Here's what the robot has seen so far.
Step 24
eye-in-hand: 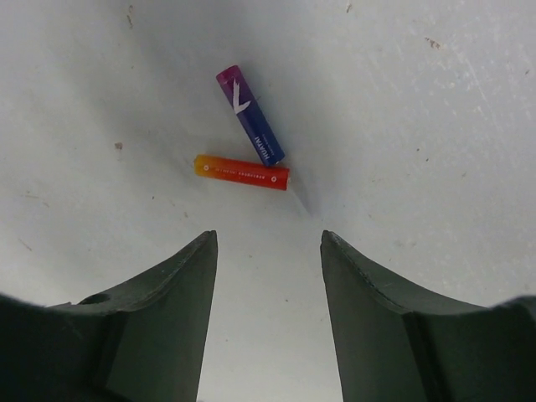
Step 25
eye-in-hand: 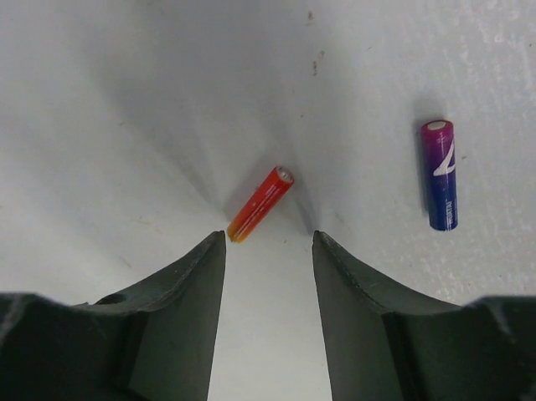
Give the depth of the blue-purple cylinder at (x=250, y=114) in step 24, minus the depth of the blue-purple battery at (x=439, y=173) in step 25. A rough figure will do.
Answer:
2 centimeters
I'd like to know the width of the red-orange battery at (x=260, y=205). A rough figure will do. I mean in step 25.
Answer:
about 1 centimeter
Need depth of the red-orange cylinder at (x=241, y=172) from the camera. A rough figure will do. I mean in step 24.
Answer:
about 15 centimeters
